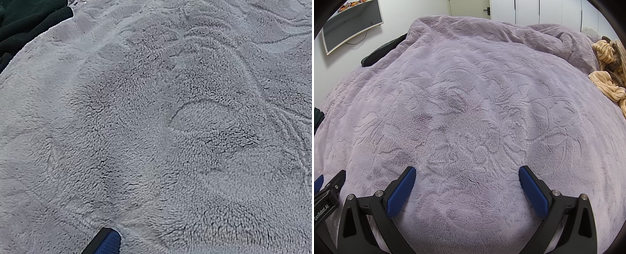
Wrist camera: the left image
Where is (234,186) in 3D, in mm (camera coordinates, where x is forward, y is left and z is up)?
(84, -25, -19)

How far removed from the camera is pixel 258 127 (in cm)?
9.2

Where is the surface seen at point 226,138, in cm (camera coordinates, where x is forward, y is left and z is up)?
(9.4, -2.5, -0.4)

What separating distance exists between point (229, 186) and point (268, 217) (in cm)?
1.7

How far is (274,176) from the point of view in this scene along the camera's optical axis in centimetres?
8.2

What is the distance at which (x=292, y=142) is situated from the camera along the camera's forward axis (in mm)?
85

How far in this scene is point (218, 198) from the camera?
0.083 m

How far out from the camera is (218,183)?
86mm

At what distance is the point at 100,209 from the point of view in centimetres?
9.6

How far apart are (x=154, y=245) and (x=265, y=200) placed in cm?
4.0

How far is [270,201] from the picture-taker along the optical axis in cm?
7.8

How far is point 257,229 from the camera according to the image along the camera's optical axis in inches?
2.97

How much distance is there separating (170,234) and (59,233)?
4.5 cm

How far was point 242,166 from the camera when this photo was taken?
88 mm

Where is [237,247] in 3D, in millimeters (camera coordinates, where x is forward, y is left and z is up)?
(76, -25, -38)
